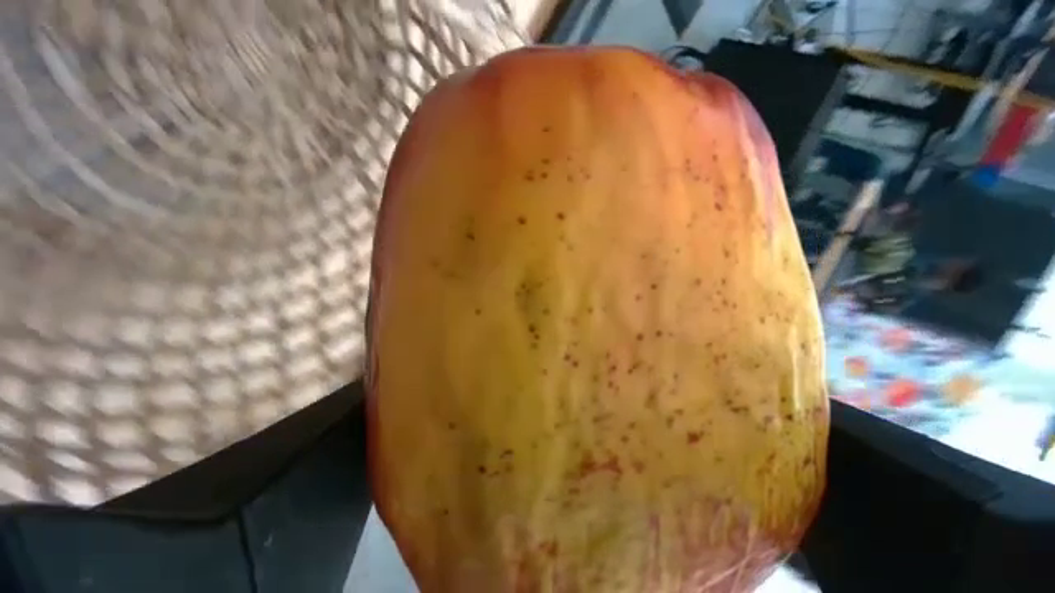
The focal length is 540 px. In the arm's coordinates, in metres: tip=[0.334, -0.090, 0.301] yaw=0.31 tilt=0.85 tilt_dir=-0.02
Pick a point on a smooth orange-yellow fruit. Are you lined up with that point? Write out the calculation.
Smooth orange-yellow fruit: pixel (594, 313)
Where the gripper would land if lowered vertically: (116, 108)
Error right in the image ≈ -0.019 m, ignoring height (the point only appears right of the landing spot because of the viewpoint)
Error up in the image ≈ 0.038 m, ignoring height (the point only appears below the landing spot because of the viewpoint)
Image right, in the arm's axes = (cos(yaw), sin(yaw)) = (cos(0.31), sin(0.31)) = (0.952, 0.305)
Image up, in the arm's axes = (-sin(yaw), cos(yaw)) = (-0.305, 0.952)
Move = error right × image right + error up × image up = -0.019 × (0.952, 0.305) + 0.038 × (-0.305, 0.952) = (-0.030, 0.030) m
Goal = tip + move = (0.334, -0.090) + (-0.030, 0.030) = (0.304, -0.060) m
Length of the move = √((-0.030)² + 0.030²) = 0.042 m
Lined up (within 0.02 m)? 0.042 ≥ 0.02, so no
